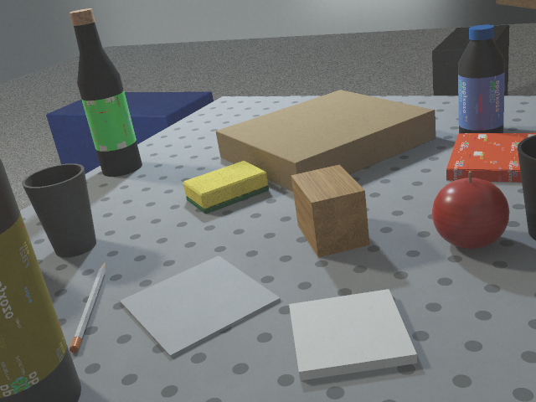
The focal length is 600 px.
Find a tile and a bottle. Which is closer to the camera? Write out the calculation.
Tile: at (197, 304), depth ≈ 53.8 cm
Bottle: at (104, 100), depth ≈ 83.1 cm
Comparison: 53.8 < 83.1
Closer to the camera: tile
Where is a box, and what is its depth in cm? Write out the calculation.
Pixel: (327, 135)
Opposite edges: (250, 163), (420, 107)
Span in the image = √((420 - 250)² + (163 - 107)²) = 179 px
Real span ≈ 24.8 cm
Depth = focal length × real span / span in the image = 600 × 24.8 / 179 = 83.1 cm
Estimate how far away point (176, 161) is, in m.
0.90
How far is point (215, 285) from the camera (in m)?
0.56
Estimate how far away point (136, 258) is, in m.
0.64
